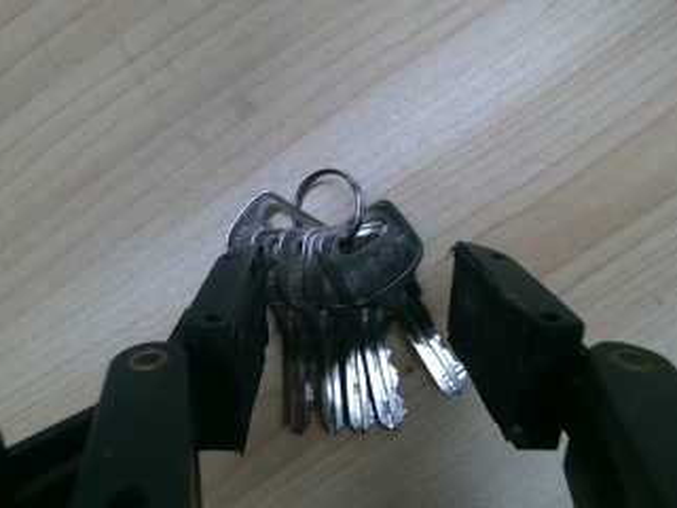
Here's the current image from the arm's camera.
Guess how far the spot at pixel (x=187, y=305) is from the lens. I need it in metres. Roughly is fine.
Close to 0.12 m.
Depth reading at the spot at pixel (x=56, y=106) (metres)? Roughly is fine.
About 0.12 m from the camera.
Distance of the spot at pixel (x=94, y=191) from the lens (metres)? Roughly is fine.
0.12 m from the camera.
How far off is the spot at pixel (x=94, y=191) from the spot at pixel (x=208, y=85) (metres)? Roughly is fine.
Roughly 0.04 m.
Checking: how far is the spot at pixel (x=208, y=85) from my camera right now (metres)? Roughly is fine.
Maybe 0.12 m.
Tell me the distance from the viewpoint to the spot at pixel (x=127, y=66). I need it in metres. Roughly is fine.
Somewhere near 0.12 m.
